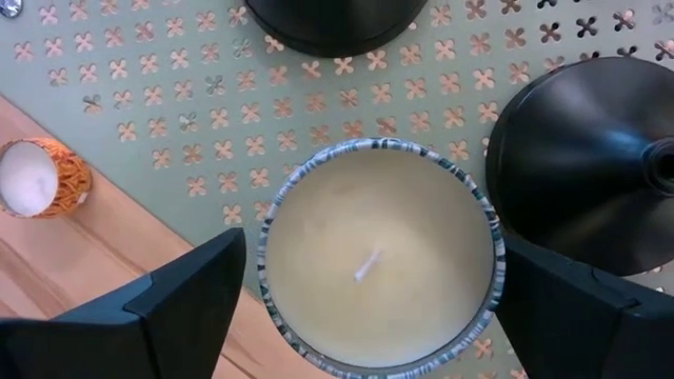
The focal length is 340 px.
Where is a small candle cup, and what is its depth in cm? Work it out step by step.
Pixel: (45, 174)
Edges: (45, 138), (45, 218)
Span in pixels = 218 - 138 = 80 px
Physical span: about 6.0 cm
Distance = focal length * physical span / span in pixels = 340 * 6.0 / 80 = 25.5 cm
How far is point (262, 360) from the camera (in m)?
0.28
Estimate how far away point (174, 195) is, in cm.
12.0
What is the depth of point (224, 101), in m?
0.12
